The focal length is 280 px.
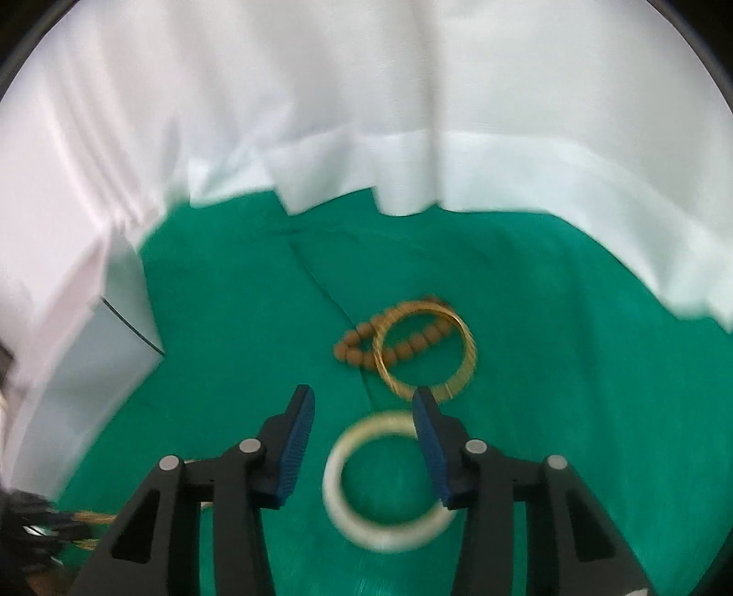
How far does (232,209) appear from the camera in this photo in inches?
15.59

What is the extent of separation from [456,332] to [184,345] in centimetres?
25.2

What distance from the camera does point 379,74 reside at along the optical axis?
0.176 m

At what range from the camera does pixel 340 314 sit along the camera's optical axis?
223 millimetres

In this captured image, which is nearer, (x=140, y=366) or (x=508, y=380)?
(x=508, y=380)

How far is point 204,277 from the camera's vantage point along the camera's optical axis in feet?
0.986

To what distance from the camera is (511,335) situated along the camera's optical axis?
17.5 centimetres

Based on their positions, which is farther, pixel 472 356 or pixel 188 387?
pixel 188 387

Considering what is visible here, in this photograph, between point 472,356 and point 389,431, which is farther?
point 472,356

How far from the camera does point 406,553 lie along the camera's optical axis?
0.111 m

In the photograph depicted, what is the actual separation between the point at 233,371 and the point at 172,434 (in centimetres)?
8.5

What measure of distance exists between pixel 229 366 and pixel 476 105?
0.307m

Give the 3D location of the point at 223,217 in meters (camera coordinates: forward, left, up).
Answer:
(0.386, 0.226, 0.152)

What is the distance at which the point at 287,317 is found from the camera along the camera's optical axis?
0.233 m

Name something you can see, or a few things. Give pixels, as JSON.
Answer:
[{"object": "white bangle", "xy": [337, 477]}, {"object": "brown bead bracelet", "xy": [352, 350]}]

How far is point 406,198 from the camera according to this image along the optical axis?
0.882 feet

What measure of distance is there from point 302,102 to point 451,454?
1.098 feet

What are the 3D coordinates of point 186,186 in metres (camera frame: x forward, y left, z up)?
(0.458, 0.378, 0.268)
